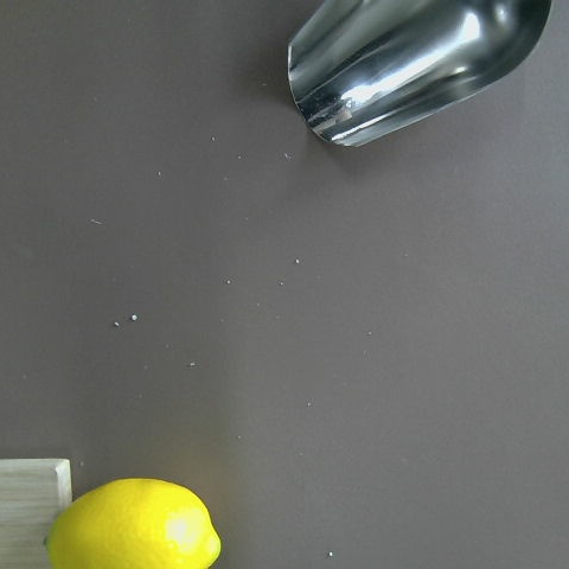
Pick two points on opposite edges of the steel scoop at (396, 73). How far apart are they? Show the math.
Physical size ≈ 12.2 cm
Endpoints: (287, 73), (507, 73)
Size in pixels = 507 − 287 = 220 px
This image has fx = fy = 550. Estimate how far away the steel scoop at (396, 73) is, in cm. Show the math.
Depth = focal length × physical size ÷ size in pixels = 550 × 12.2 ÷ 220 = 30.5 cm
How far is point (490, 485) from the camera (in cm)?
34.4
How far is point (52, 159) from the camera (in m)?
0.33
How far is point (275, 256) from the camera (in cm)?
33.3
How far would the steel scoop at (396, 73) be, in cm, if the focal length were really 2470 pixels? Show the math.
Depth = focal length × physical size ÷ size in pixels = 2470 × 12.2 ÷ 220 = 137.0 cm
